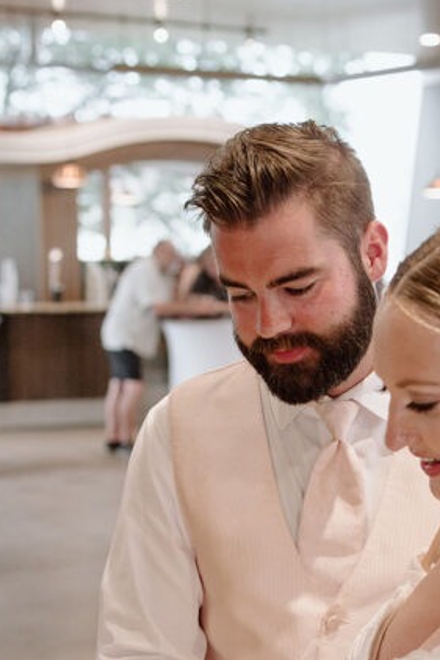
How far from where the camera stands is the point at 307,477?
220cm

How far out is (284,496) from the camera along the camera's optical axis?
219cm

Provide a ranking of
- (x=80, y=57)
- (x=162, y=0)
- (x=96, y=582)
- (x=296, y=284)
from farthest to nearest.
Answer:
(x=80, y=57) → (x=162, y=0) → (x=96, y=582) → (x=296, y=284)

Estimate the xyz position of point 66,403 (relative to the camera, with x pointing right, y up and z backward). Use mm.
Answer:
(-1540, -747, -15002)

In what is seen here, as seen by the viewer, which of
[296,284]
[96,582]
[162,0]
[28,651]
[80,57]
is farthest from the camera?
[80,57]

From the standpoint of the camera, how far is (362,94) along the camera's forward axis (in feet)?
68.1

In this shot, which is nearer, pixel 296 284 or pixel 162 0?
pixel 296 284

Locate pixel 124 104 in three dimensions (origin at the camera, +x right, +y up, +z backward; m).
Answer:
(-1.28, 3.04, -20.73)

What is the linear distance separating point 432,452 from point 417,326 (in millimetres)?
128

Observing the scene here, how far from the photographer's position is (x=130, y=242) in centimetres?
1868

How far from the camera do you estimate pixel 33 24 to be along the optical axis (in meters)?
16.8

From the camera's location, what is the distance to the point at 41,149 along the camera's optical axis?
49.4 ft

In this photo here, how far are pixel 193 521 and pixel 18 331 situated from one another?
12.7 m

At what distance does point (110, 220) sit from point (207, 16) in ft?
9.21

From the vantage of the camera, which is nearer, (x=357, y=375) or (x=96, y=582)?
(x=357, y=375)

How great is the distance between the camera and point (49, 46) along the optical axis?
1993cm

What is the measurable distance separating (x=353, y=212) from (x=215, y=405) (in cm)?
38

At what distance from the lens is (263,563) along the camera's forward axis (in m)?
2.14

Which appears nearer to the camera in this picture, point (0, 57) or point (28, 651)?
point (28, 651)

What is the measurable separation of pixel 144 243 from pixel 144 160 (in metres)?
3.58

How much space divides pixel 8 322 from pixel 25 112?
5.99m

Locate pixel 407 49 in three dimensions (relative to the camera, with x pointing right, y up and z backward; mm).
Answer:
(2324, 3431, -18563)

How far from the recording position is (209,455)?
2226mm
